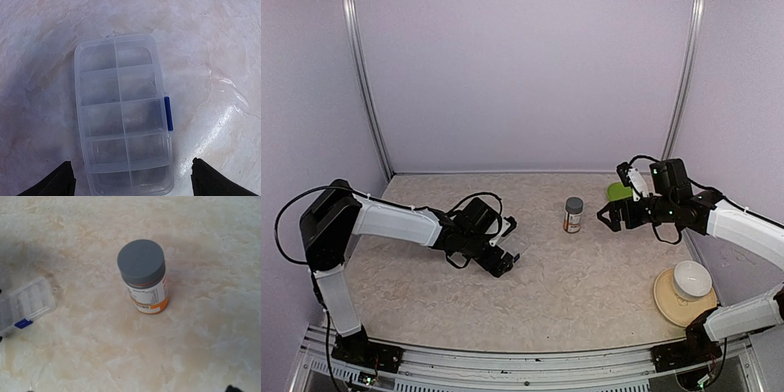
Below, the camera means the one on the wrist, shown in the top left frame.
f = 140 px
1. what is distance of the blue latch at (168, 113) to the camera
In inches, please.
4.4 in
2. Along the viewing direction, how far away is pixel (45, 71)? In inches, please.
5.0 in
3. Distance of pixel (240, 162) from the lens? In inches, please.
4.4 in
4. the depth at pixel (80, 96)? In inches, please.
4.8 in
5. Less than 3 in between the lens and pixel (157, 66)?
no
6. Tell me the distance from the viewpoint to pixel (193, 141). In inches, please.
4.6 in
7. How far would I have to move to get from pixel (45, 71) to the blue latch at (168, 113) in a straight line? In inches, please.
4.8 in
